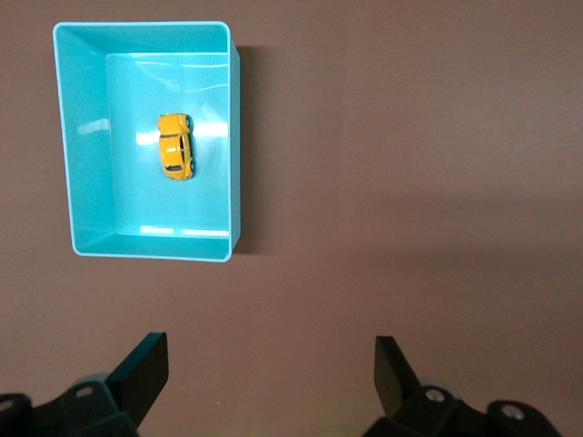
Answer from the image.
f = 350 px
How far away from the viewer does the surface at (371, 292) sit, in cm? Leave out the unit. 59.7
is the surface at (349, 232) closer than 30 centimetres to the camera No
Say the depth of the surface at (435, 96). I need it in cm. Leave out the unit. 53.8
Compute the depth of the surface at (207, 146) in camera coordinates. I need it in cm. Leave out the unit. 57.9
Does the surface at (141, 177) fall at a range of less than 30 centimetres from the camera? No
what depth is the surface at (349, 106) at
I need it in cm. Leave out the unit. 54.9
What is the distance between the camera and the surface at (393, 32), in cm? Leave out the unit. 52.7
